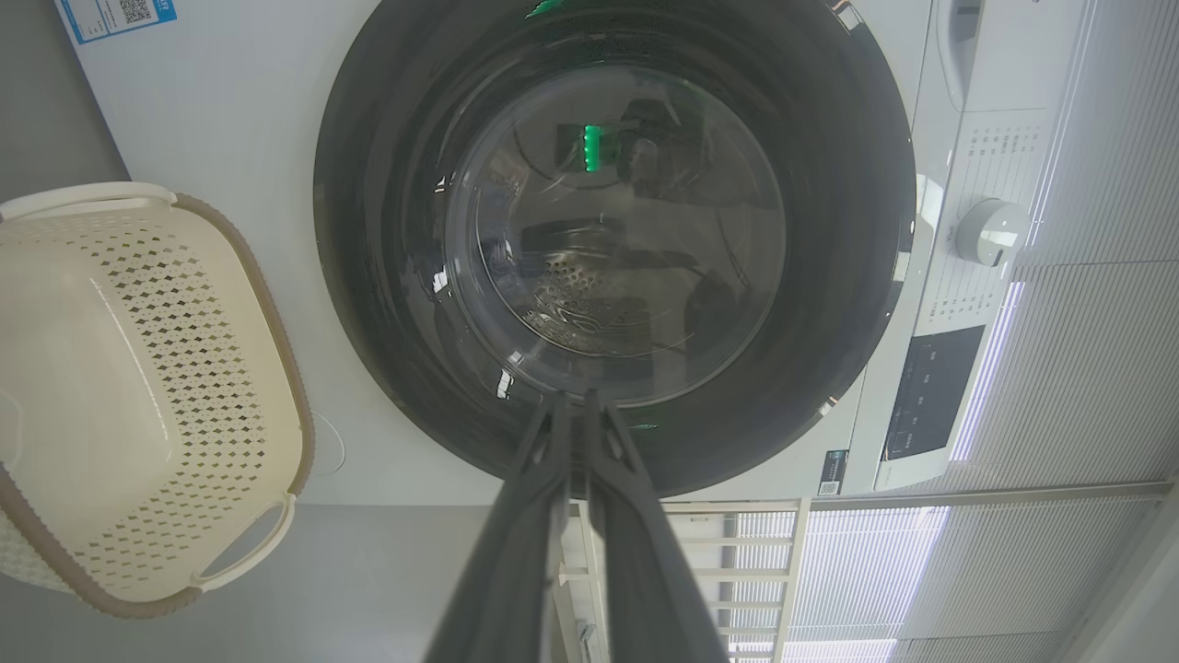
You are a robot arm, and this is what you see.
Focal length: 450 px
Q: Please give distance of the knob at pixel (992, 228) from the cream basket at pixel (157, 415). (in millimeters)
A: approx 829 millimeters
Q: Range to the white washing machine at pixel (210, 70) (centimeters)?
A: About 35 centimeters from the camera.
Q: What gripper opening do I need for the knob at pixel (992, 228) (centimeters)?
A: About 6 centimeters, judging by the image.
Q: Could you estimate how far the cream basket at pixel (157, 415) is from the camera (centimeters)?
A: About 43 centimeters from the camera.
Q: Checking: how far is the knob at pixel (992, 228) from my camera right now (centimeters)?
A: Close to 40 centimeters.
